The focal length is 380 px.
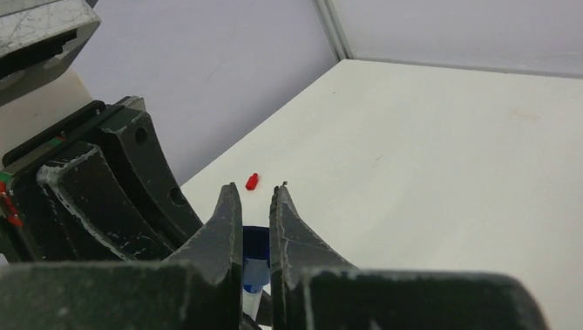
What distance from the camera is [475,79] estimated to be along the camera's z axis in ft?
1.937

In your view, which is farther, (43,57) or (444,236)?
(444,236)

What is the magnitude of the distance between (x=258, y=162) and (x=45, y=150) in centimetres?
54.3

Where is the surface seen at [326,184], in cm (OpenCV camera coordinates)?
(4.9, 2.8, 55.4)

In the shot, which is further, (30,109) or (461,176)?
(461,176)

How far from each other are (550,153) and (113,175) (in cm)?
46.1

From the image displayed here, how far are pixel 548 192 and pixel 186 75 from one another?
2.058 feet

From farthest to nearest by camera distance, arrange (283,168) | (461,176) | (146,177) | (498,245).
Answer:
1. (283,168)
2. (461,176)
3. (498,245)
4. (146,177)

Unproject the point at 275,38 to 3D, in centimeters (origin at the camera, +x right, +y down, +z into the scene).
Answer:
(-3.7, -28.8, 84.9)

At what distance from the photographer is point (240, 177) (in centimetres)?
66.3

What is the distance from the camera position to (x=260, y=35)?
825mm

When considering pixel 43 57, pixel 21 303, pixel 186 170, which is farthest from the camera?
pixel 186 170

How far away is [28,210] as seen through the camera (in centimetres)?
12.1

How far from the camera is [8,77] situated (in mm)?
108

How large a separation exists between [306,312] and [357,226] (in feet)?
1.480

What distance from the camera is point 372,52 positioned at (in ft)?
2.677

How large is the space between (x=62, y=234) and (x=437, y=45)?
2.275ft

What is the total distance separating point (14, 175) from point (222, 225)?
0.252 feet

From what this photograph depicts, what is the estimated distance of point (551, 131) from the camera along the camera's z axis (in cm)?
45.9

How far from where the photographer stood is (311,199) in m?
0.544

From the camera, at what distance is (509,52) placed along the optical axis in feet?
1.959

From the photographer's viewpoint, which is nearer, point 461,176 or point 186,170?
point 461,176

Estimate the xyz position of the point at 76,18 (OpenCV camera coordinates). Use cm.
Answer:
(-7.1, -4.8, 11.7)
